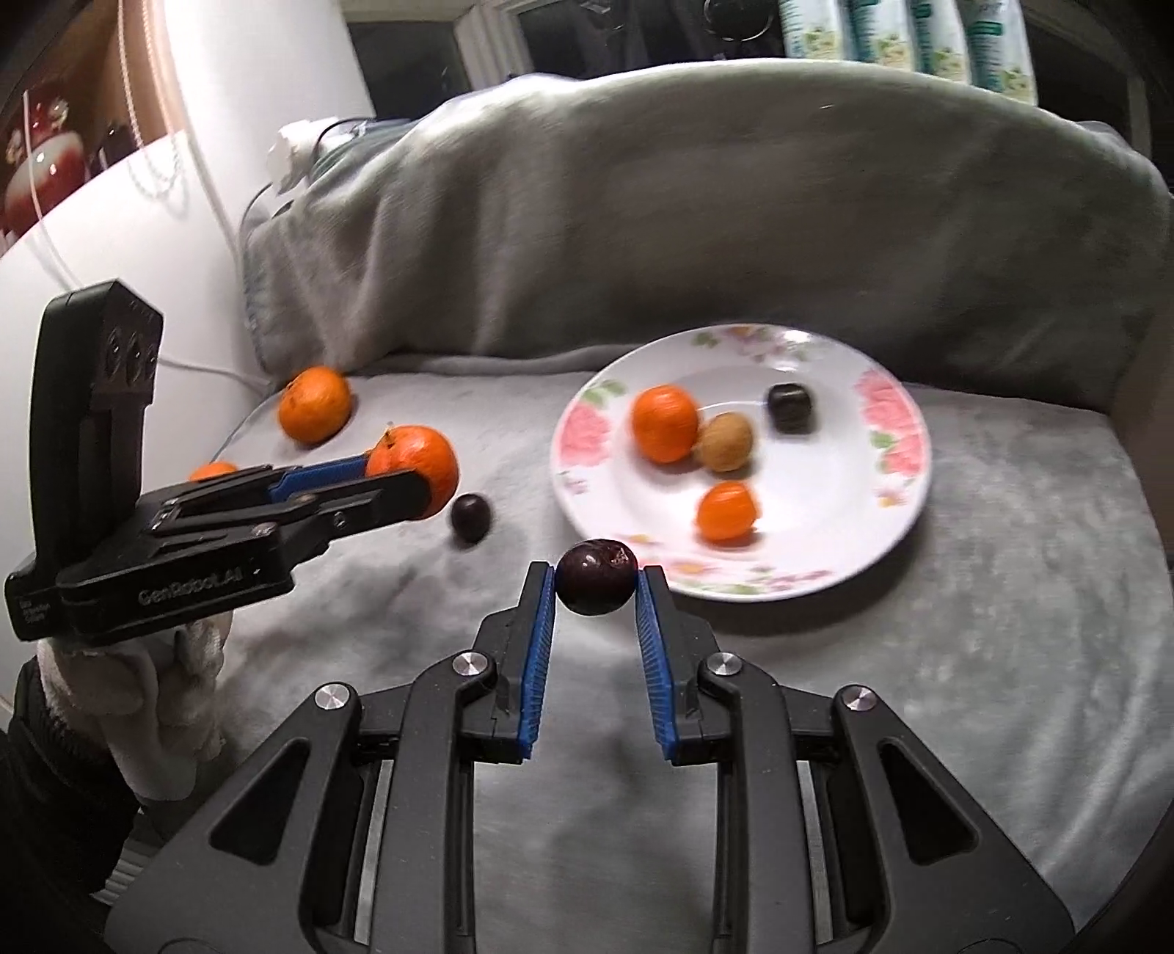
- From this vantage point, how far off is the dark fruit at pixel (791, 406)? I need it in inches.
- Approx. 8.3 in.
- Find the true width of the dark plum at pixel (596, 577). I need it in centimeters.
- Approx. 2.2 cm.
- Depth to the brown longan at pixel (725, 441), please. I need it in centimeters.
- Approx. 20.1 cm.
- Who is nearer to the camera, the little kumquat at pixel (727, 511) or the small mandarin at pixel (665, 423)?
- The little kumquat.
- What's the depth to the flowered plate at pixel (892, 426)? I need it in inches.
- Approx. 7.1 in.
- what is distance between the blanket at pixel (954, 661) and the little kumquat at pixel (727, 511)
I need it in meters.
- Approx. 0.118 m.
